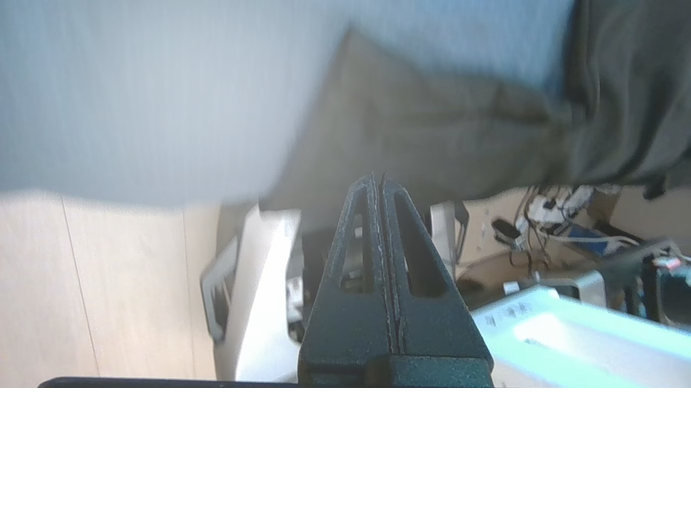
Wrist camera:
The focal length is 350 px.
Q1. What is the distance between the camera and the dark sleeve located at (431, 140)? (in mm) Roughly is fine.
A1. I'd say 207 mm.

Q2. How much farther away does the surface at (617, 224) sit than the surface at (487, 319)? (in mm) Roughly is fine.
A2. by 942 mm

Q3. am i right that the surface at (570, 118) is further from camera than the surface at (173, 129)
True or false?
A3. true

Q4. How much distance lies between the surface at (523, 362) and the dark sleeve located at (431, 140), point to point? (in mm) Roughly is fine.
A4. They're about 219 mm apart.

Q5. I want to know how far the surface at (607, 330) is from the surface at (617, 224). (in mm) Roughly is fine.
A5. approx 1268 mm

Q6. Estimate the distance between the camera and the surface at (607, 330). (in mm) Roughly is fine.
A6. Maybe 329 mm.

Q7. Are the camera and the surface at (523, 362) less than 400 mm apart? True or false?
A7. true

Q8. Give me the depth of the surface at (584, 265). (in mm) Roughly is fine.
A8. 481 mm from the camera.

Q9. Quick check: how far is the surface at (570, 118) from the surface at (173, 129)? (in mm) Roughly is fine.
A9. Straight line: 247 mm.

